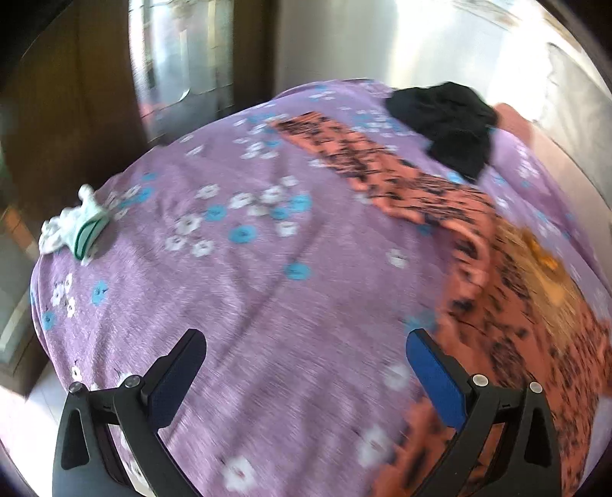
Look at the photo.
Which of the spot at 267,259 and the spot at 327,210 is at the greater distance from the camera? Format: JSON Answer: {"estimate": "spot at 327,210"}
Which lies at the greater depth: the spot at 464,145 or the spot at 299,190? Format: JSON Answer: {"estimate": "spot at 464,145"}
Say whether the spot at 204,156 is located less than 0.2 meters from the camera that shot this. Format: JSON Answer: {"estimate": false}
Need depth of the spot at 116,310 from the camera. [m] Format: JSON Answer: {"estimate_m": 0.133}
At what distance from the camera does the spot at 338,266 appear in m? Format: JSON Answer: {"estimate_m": 0.193}
